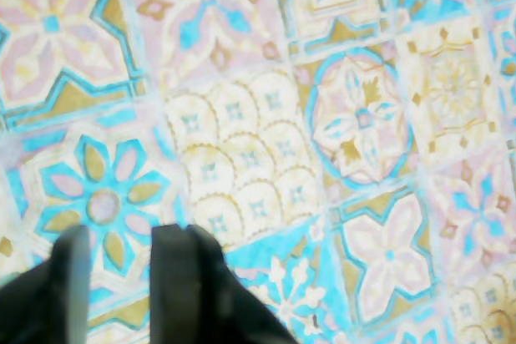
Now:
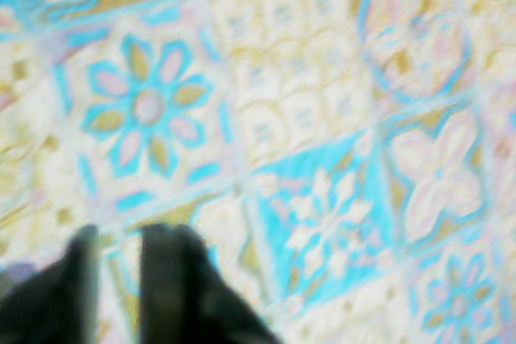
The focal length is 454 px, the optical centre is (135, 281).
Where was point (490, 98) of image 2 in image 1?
[434, 180]
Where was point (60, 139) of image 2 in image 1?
[15, 242]
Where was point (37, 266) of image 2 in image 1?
out of view
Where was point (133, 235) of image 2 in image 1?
[89, 332]
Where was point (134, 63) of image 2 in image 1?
[89, 164]
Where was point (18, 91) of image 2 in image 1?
out of view
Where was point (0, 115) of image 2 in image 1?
out of view
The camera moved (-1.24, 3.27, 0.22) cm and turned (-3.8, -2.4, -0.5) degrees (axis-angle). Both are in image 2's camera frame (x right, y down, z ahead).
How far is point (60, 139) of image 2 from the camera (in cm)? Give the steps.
Same point in image 1: (15, 242)
Lens distortion: small
Without the rotation = (15, 242) rotated by (3.8, 2.4, 0.5) degrees = (35, 211)
Parallax in y = 211 - 139 = 72 px
Pixels from centre = 211 - 281 = -70 px
Depth = (focal length · move down - pixels from centre · move ahead) / parallax = (454 · 3.27 - (-70) · 0.22) / 72 = (1484.58 - (-15.4)) / 72 = 1499.98 / 72 = 20.8 cm
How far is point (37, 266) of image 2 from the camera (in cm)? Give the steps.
Same point in image 1: out of view, so can't triangulate
Depth by eye ≈ 21.2 cm
